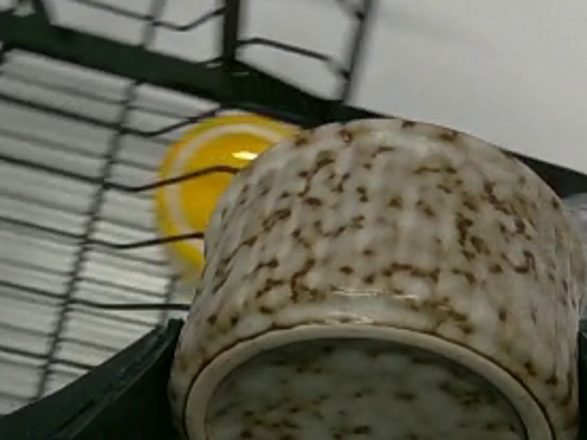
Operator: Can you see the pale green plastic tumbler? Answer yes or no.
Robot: No.
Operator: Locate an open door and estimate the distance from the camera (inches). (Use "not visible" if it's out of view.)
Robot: not visible
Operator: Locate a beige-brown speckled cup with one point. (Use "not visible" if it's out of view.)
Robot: [377, 330]
